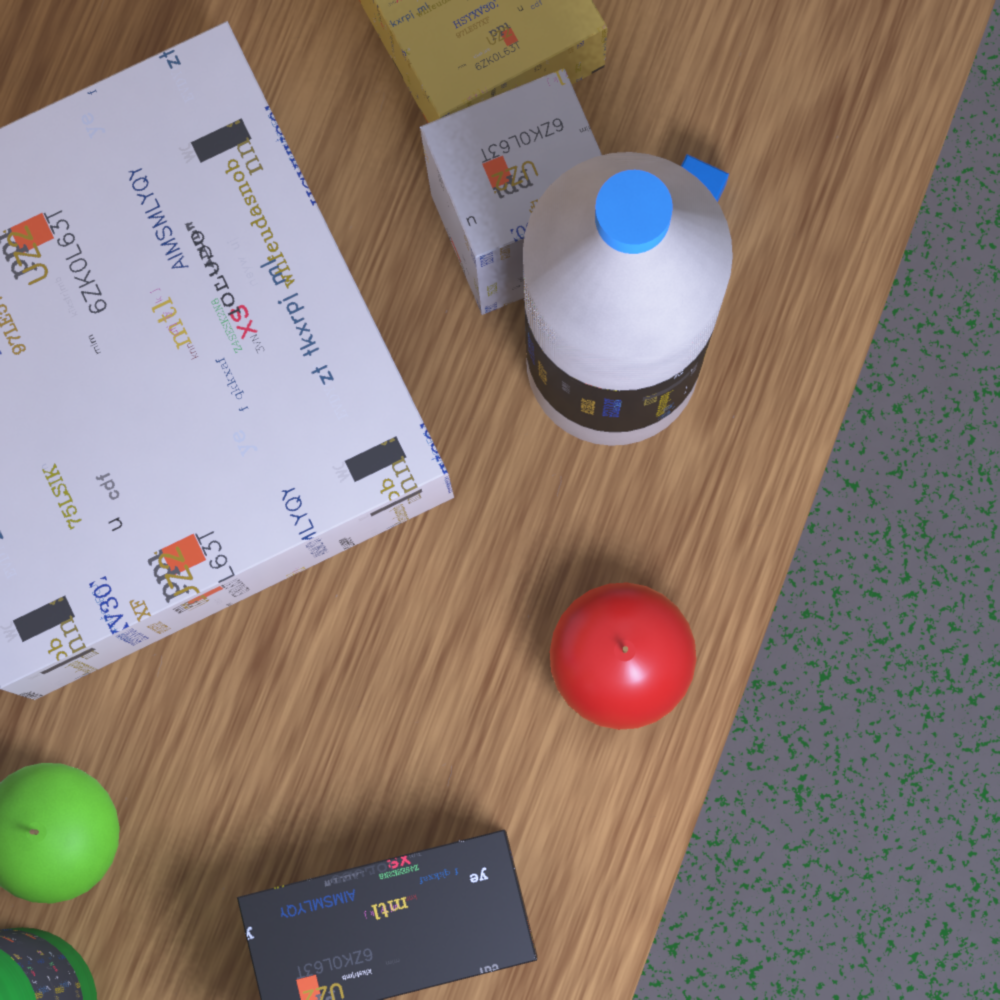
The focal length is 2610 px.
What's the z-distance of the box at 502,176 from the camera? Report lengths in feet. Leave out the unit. 4.0
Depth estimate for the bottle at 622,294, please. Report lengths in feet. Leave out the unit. 3.5
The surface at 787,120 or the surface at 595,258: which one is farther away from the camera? surface at 787,120
